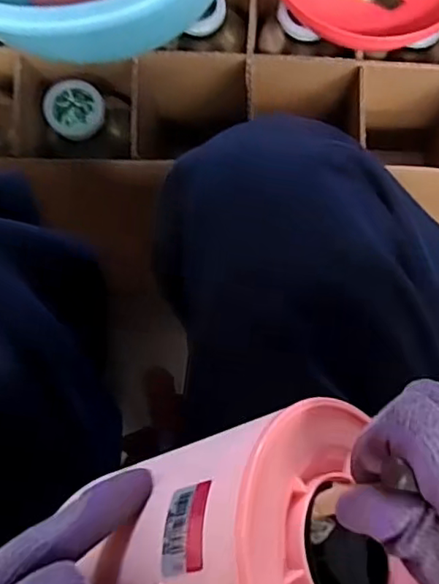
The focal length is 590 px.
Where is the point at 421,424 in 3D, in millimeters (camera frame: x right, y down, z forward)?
(70, 46, 190)

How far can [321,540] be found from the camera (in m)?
0.228

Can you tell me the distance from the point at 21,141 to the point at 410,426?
533 mm

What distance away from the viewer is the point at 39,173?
0.567 metres

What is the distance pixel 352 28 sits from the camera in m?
0.609

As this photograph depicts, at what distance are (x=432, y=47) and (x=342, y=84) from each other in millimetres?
107

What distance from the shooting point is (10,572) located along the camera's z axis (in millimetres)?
221

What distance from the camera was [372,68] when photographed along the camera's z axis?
0.601 metres

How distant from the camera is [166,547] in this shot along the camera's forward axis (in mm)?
227

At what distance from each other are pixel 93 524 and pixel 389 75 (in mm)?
528

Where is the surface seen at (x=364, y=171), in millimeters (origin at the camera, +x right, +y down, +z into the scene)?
(85, -68, 341)

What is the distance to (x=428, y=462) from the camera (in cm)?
18.5

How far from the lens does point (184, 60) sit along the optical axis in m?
0.620

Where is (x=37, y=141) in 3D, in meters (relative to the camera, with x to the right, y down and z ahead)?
(-0.178, -0.147, 0.639)

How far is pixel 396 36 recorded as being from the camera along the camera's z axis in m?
0.607

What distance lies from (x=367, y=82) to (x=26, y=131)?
0.343 metres
